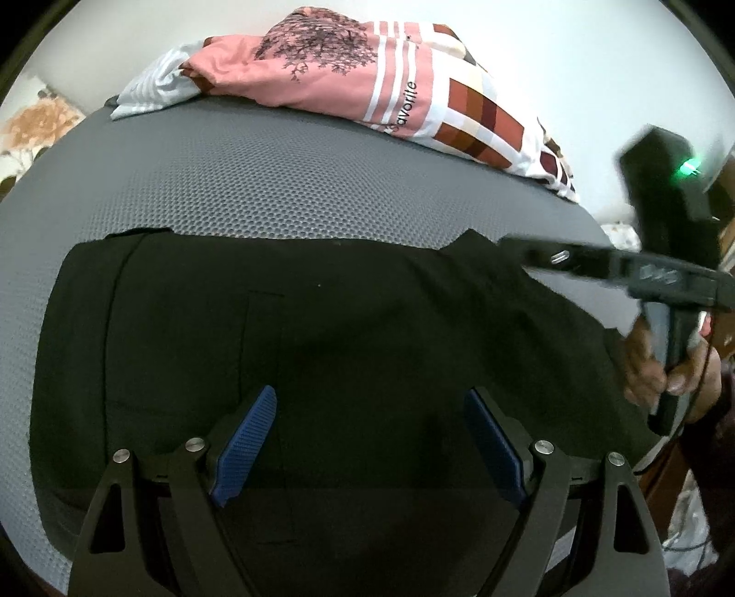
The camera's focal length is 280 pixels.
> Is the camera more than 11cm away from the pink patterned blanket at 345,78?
yep
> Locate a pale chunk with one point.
The camera can't see the pale chunk from here.
